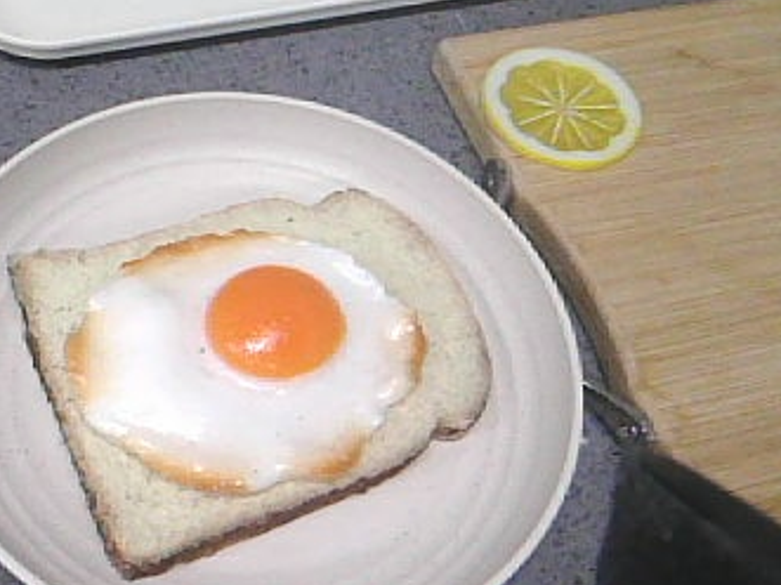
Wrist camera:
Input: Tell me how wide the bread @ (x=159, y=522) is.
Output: 133 mm
